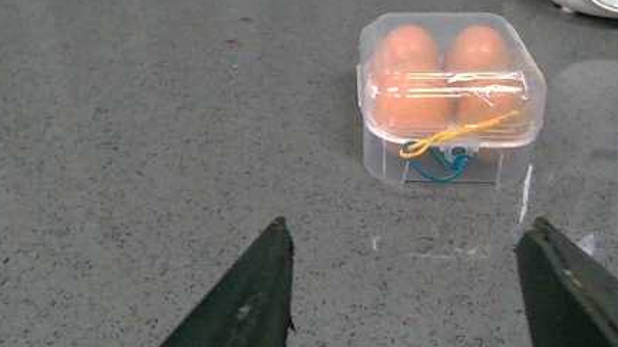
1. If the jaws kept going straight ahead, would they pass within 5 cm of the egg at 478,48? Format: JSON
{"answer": false}
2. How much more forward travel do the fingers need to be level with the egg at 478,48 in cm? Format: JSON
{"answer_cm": 24.3}
